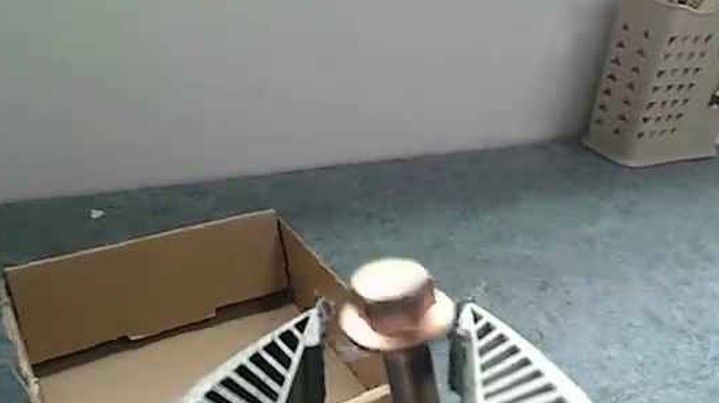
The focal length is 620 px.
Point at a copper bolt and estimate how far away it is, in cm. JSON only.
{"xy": [399, 354], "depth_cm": 10.8}
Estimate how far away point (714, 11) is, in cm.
57.0
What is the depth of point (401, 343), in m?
0.11
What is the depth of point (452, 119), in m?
0.60
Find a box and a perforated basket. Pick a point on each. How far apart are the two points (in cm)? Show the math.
Box: at (137, 285), depth ~ 33.6 cm
Perforated basket: at (674, 67), depth ~ 58.7 cm
Gap in the image plane ~ 45.7 cm
Depth gap = 58.7 - 33.6 = 25.1 cm
Straight-line distance = sqrt(gap in the image plane**2 + depth gap**2) = sqrt(45.7**2 + 25.1**2) = 52.1 cm
